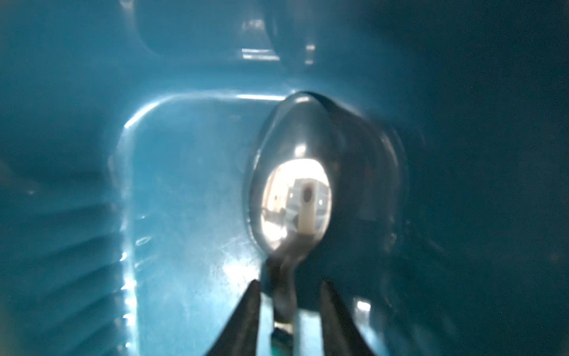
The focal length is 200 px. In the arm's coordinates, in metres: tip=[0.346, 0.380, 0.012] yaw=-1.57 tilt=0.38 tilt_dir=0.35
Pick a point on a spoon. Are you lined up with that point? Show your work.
Spoon: at (293, 184)
Going straight down, the gripper lands at: (285, 291)
Gap right in the image ≈ 0.004 m
Gap up in the image ≈ 0.050 m
Image right, in the arm's axes = (cos(yaw), sin(yaw)) = (cos(-1.57), sin(-1.57)) = (0.001, -1.000)
Image up, in the arm's axes = (-sin(yaw), cos(yaw)) = (1.000, 0.001)
Move = gap right × image right + gap up × image up = 0.004 × (0.001, -1.000) + 0.050 × (1.000, 0.001) = (0.050, -0.004) m
Target = tip + move = (0.346, 0.380) + (0.050, -0.004) = (0.396, 0.376) m
Length of the move = √(0.050² + (-0.004)²) = 0.050 m
Lined up (within 0.02 m)? 0.050 ≥ 0.02, so no
